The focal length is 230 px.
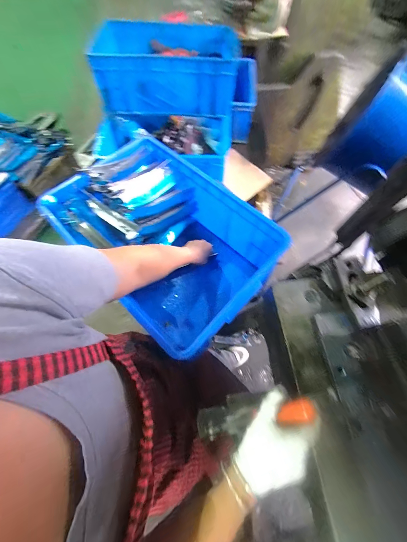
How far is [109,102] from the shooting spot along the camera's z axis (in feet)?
2.57

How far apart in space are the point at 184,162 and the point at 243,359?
0.93 meters

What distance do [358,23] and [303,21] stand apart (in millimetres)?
407

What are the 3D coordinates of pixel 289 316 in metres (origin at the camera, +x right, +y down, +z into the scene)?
(0.180, 0.094, 0.473)

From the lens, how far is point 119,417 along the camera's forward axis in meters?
0.24

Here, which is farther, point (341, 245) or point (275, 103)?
point (275, 103)

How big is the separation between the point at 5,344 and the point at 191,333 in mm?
484

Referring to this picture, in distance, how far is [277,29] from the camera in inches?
34.30

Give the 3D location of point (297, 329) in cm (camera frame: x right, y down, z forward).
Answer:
(19.3, 11.8, 46.3)

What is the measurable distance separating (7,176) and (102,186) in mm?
1075

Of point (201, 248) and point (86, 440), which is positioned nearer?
point (86, 440)

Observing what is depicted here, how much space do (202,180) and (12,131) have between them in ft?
4.43

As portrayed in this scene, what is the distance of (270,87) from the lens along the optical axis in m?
1.16

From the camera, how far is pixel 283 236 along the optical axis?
51.3 centimetres

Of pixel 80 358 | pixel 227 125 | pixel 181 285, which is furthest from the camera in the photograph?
pixel 227 125

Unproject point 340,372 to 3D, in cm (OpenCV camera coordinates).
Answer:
(24.8, 18.3, 40.9)

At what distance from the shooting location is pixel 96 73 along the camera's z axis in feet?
2.27

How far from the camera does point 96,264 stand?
0.29 metres

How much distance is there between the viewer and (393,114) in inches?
29.96

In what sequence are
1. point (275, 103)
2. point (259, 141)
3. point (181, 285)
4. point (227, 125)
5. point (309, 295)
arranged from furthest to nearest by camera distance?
point (275, 103) → point (259, 141) → point (227, 125) → point (181, 285) → point (309, 295)

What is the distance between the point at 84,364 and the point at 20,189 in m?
1.50

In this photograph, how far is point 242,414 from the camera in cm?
35.3

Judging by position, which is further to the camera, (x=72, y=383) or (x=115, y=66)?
(x=115, y=66)
